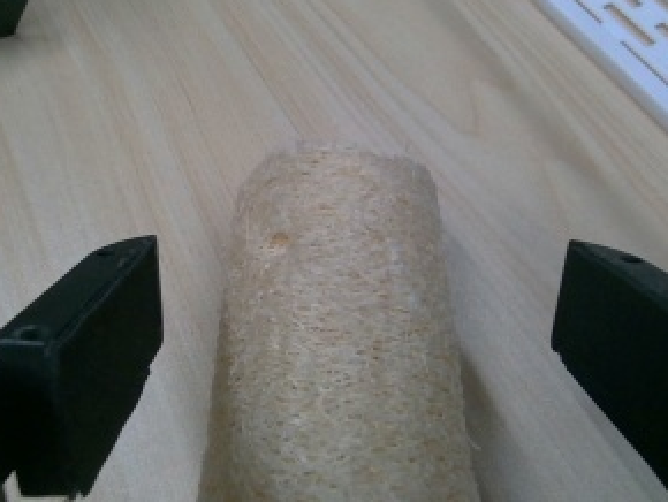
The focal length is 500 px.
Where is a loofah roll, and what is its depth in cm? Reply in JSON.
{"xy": [337, 404], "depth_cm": 7.8}
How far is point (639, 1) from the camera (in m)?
0.18
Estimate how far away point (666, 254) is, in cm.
13.8
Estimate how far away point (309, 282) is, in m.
0.09
